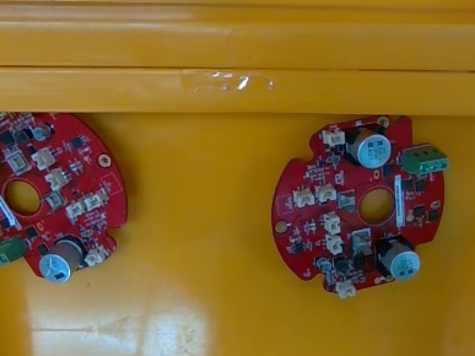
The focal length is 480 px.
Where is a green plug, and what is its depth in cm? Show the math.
Location: (425, 160)
Edge pixels: (399, 164), (446, 156)
Apparent size = sqrt((446 - 399)^2 + (164 - 156)^2) = 48 px
Real size: about 2.2 cm
Depth = focal length * real size / apparent size = 480 * 2.2 / 48 = 22.0 cm
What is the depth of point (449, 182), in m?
0.246
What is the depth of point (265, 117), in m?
0.232
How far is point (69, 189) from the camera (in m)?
0.229
